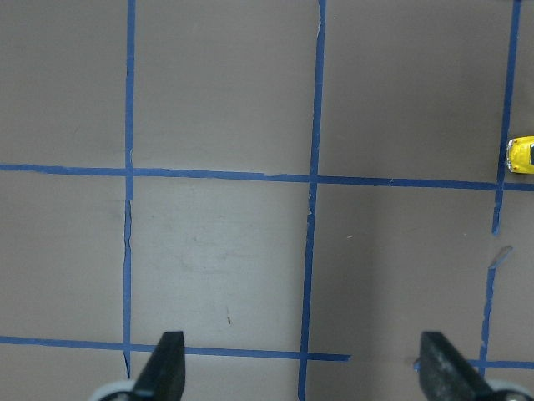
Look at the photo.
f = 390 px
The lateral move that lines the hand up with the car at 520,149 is 29 cm right.
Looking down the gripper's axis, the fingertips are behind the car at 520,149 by 33 cm.
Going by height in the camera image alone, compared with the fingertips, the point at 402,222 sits higher.
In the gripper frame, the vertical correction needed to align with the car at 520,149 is 9 cm up.
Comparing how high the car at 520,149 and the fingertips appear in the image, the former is higher.
